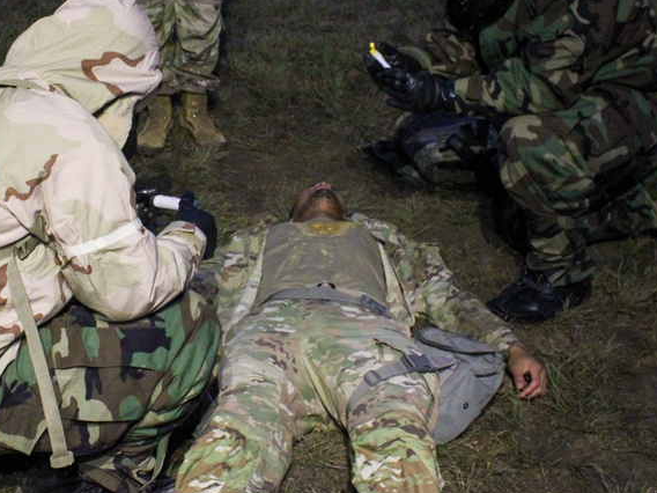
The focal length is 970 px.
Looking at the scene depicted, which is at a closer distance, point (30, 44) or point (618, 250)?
point (30, 44)

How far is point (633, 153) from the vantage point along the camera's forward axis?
421 centimetres

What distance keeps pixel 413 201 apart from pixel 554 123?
967 millimetres

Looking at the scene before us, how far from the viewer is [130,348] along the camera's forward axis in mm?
2803

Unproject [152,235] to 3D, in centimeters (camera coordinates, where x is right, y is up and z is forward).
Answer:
(-49, 3, 268)

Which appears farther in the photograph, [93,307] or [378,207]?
[378,207]

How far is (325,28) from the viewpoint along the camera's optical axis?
6906 mm

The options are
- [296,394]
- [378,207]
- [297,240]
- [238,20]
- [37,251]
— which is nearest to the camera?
[37,251]

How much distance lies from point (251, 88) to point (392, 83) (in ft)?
6.12

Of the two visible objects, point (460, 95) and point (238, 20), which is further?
point (238, 20)

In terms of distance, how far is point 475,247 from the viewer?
15.2ft

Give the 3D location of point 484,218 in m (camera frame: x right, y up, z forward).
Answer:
(0.76, 0.14, 4.78)

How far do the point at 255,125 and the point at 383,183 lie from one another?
935 mm

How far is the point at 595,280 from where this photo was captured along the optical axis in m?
4.36

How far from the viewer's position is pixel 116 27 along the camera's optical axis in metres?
2.68

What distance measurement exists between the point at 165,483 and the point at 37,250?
38.8 inches

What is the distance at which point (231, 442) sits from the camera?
2947mm

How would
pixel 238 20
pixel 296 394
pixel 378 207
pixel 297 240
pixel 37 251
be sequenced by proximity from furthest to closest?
pixel 238 20, pixel 378 207, pixel 297 240, pixel 296 394, pixel 37 251

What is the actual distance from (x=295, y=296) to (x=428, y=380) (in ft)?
2.13

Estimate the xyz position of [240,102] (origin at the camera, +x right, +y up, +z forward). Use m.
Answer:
(-0.53, 0.86, 5.77)

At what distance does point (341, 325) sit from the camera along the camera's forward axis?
3.53 meters

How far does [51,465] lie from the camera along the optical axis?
2.74 m

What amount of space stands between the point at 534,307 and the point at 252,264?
119cm
